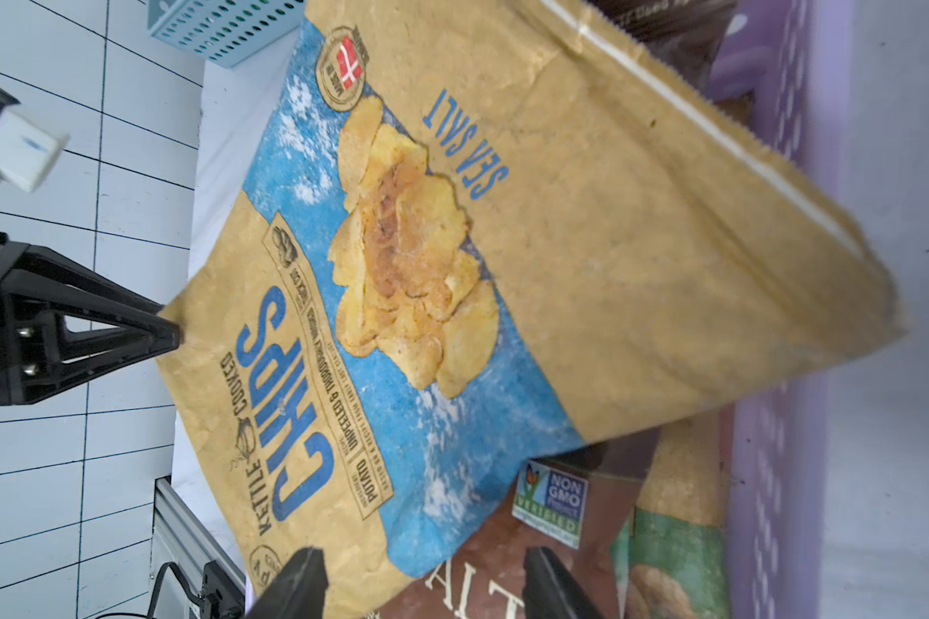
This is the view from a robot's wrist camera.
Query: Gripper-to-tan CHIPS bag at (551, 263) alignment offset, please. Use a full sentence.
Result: Relative to where the gripper currently aims, the tan CHIPS bag at (551, 263) lies 0.035m to the right and 0.059m up.
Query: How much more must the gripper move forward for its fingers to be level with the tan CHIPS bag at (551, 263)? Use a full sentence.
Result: Depth-wise, along the approach, the tan CHIPS bag at (551, 263) lies in front of the fingers by 0.044m.
